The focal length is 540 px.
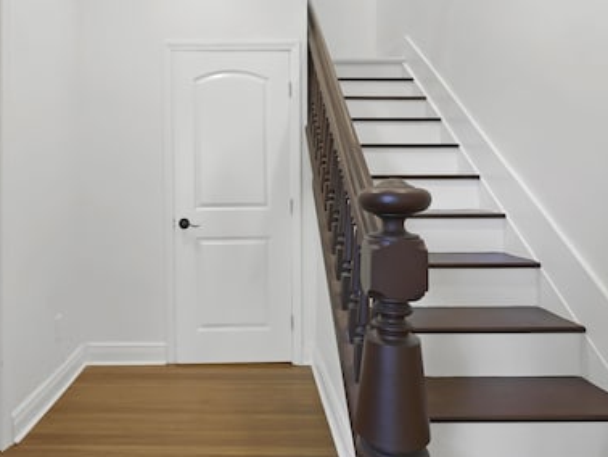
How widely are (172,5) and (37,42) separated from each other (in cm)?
102

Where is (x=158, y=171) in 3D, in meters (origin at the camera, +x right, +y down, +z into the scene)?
(-0.94, -0.37, 3.41)

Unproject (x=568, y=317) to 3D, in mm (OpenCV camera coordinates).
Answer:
(1038, 347, 2313)

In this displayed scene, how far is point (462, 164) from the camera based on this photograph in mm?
3247

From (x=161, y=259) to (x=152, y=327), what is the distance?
0.44 metres

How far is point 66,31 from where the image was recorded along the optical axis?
3036 millimetres

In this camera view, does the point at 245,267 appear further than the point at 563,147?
Yes

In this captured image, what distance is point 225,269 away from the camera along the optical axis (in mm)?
3492

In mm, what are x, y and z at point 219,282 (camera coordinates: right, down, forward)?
(-552, 343, 3493)

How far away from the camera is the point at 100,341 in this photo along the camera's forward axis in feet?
11.3

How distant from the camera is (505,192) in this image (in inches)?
111

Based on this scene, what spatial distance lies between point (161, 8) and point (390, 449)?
2994 mm

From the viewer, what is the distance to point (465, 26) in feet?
10.8

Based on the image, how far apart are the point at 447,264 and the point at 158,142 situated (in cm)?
196

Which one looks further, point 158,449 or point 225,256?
point 225,256

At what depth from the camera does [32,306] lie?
8.64ft

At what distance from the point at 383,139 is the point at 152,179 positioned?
58.9 inches

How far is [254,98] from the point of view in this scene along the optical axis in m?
3.44

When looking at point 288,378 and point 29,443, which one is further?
point 288,378

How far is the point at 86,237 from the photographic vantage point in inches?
133

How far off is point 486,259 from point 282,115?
1572mm
